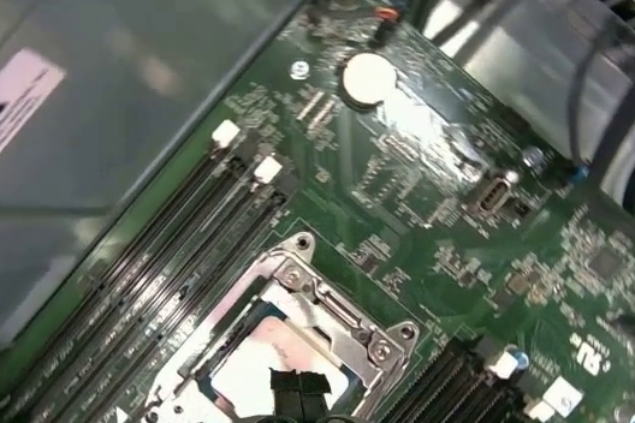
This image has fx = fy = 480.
gripper aperture needed for the round coin battery at column 368, row 73?
Options: 0.022m | 0.034m
0.022m
How far is the cpu at column 255, row 358 from where the picture was taken?
Options: 0.108m | 0.321m | 0.186m
0.186m
depth of the round coin battery at column 368, row 73
Options: 0.346m | 0.102m | 0.188m | 0.055m
0.188m
